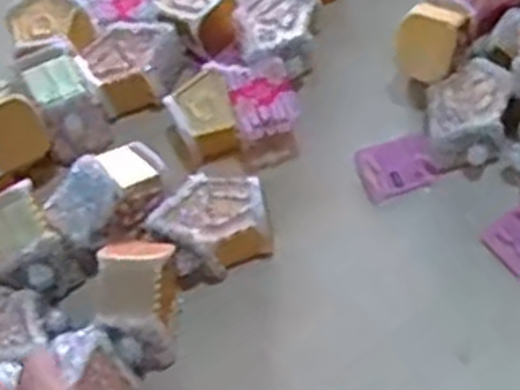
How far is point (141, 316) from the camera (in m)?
0.601
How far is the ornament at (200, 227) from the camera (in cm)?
66.6
